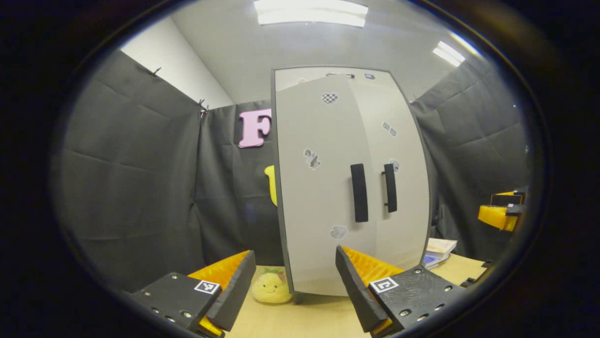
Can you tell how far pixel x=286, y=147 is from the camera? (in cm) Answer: 49.6
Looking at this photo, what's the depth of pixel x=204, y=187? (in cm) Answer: 97.5
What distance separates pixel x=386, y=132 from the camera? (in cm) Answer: 48.6
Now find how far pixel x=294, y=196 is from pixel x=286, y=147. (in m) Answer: 0.174
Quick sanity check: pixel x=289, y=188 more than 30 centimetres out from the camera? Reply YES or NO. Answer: YES
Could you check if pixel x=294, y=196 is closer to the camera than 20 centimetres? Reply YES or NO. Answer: NO
